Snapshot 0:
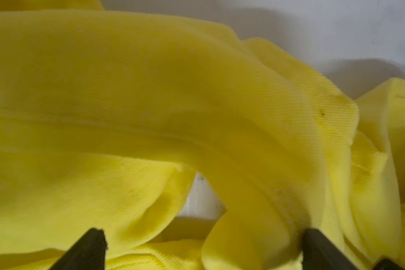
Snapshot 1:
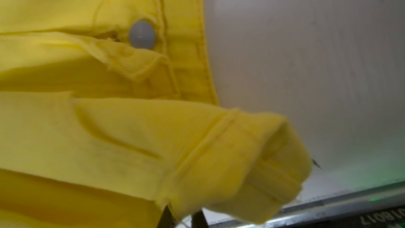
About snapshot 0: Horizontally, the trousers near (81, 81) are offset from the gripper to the left.
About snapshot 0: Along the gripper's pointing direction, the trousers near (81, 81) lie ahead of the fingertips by 28 millimetres.
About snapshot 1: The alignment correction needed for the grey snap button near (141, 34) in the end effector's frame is 23 millimetres left and 82 millimetres up.
